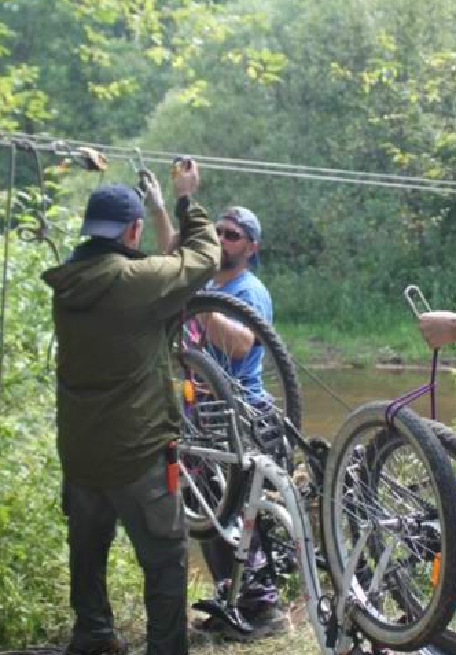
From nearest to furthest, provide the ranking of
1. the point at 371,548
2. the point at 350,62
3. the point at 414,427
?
the point at 414,427 → the point at 371,548 → the point at 350,62

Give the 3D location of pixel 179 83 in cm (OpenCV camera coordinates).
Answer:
(-128, -647, 2547)

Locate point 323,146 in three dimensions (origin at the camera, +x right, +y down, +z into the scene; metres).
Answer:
(1.94, -3.68, 19.38)

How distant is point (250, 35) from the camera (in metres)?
20.1

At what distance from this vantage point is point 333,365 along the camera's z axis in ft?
49.2

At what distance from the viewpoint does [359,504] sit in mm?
2833

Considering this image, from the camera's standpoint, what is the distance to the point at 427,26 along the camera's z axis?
18.6 m

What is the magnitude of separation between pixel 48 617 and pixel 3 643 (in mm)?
240

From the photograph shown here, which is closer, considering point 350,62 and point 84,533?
point 84,533

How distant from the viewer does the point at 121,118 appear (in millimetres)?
28155

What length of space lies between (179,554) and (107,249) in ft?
3.44

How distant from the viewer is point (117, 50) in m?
27.7

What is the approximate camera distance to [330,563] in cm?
293

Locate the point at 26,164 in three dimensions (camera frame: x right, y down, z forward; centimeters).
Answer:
(-551, -447, 2639)

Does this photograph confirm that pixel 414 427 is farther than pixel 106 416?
No

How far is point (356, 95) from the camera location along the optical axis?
18867 millimetres

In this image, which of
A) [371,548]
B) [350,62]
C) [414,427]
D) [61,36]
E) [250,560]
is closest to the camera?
[414,427]

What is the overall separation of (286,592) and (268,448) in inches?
70.7

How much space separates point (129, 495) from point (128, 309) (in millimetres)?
620

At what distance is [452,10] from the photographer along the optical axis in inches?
730

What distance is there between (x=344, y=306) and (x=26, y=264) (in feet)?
44.0

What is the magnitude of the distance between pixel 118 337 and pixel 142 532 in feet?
2.17

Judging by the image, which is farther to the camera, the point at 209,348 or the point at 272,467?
the point at 209,348
